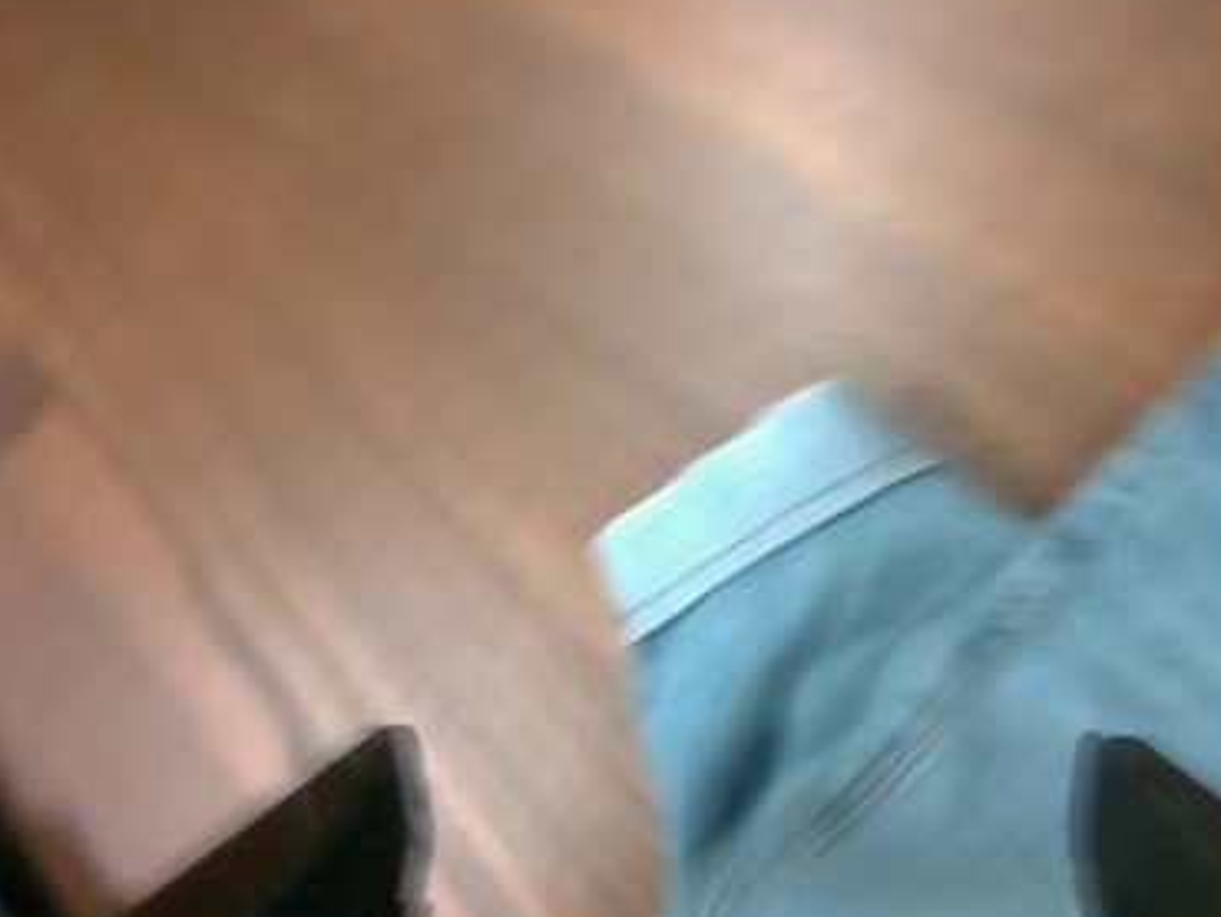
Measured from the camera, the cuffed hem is 285 mm away.
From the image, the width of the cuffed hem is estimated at 32 mm.
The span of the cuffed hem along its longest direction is 89 mm.
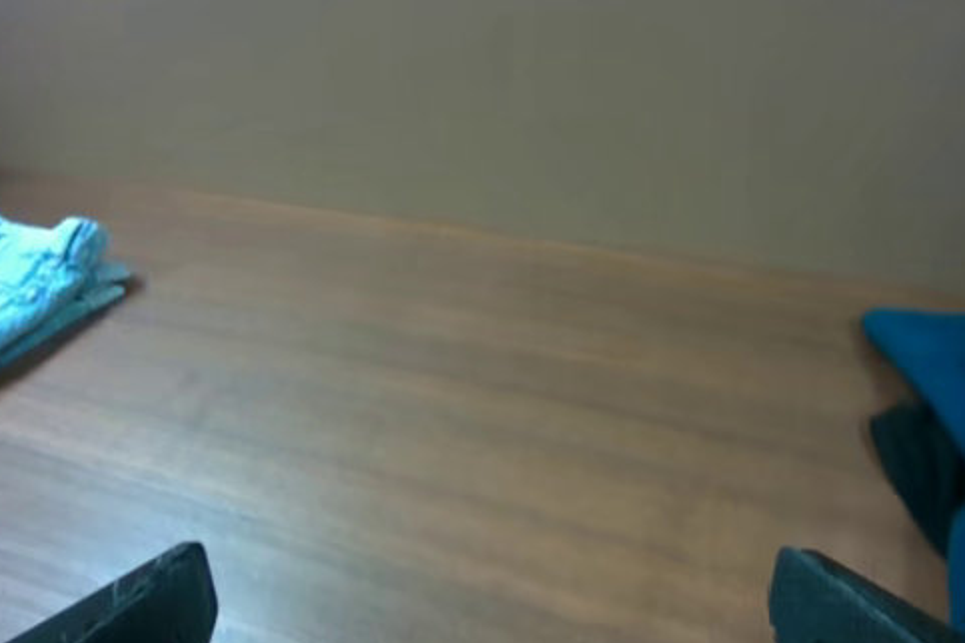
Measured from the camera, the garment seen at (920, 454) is 397 mm away.
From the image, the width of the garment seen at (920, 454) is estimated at 42 mm.
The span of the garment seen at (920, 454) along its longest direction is 78 mm.
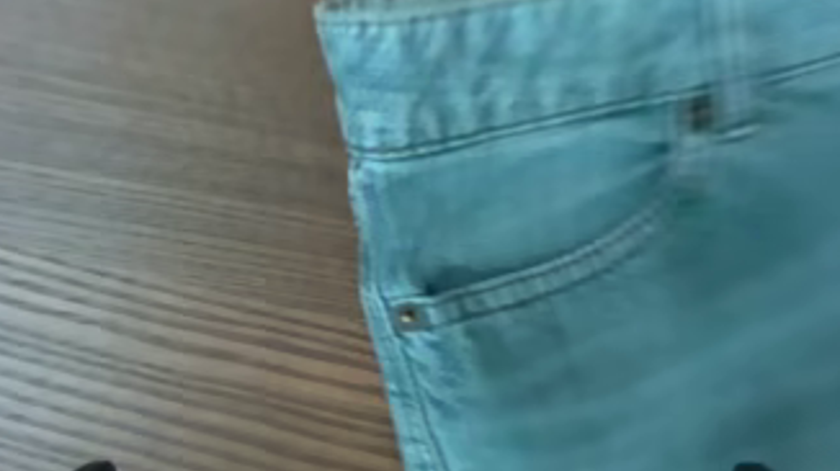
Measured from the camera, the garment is 262 mm away.
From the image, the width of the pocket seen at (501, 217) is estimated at 55 mm.
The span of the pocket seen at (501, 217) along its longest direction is 100 mm.
